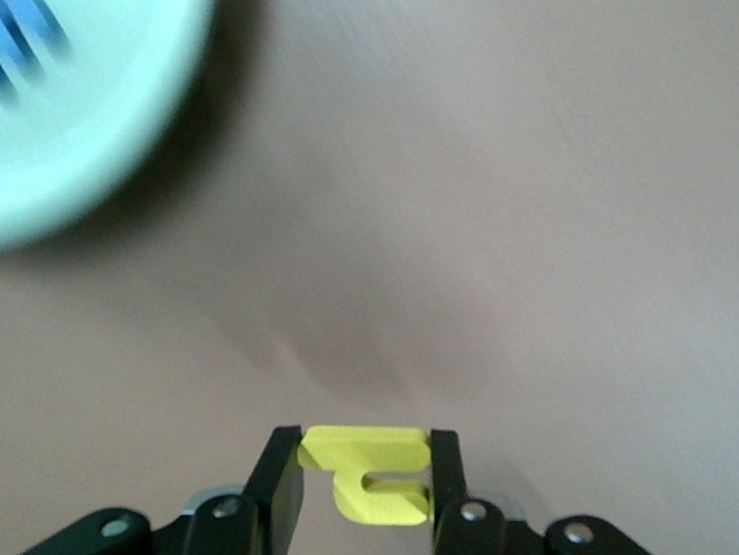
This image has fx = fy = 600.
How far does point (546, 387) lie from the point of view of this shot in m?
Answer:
0.197 m
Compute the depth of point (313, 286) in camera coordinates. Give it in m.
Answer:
0.210 m
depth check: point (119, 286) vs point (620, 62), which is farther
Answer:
point (119, 286)
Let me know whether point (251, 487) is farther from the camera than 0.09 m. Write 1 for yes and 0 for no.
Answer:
1
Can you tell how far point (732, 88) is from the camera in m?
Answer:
0.176 m
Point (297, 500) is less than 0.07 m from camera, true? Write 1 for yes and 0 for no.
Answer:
0
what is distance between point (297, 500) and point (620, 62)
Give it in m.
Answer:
0.161 m
